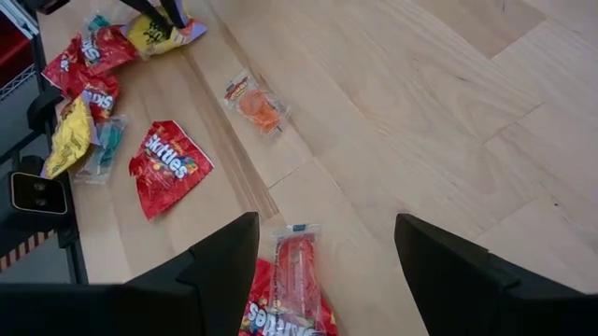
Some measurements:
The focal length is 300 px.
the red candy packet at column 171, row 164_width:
6.1 cm
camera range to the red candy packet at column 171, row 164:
26.5 cm
